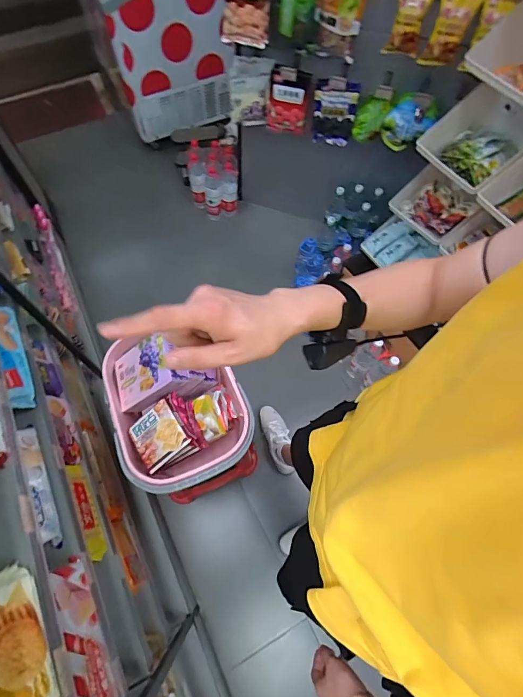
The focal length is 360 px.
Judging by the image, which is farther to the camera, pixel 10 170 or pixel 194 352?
pixel 10 170

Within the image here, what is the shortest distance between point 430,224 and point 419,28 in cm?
64.6

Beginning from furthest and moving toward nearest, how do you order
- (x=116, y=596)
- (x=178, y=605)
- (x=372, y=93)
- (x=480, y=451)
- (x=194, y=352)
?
(x=372, y=93) → (x=178, y=605) → (x=116, y=596) → (x=194, y=352) → (x=480, y=451)

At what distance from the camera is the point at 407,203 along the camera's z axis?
49.42 inches

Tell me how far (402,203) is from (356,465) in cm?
111.9

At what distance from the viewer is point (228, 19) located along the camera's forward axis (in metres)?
1.15

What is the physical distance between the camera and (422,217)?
1209 mm

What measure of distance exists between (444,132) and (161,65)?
1463 millimetres

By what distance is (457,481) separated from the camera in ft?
0.88

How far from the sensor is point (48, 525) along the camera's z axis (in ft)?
2.25

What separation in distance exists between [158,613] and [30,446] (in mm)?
604

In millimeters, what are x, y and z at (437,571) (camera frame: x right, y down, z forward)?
(132, 167, 293)

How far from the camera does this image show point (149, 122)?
1.95 meters

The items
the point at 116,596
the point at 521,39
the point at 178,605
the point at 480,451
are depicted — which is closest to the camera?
the point at 480,451

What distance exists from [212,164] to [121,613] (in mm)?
1838

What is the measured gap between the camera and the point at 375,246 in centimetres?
134.3

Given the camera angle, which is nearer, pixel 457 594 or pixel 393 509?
pixel 457 594

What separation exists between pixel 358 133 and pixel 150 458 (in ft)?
4.68

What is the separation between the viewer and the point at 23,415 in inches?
30.40

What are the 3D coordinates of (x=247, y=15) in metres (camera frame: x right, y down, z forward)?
(-0.048, -1.097, 1.145)

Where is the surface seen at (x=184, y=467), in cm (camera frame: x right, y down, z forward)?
(-20.5, 31.0, 96.2)

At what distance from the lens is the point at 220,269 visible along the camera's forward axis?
2.26 meters
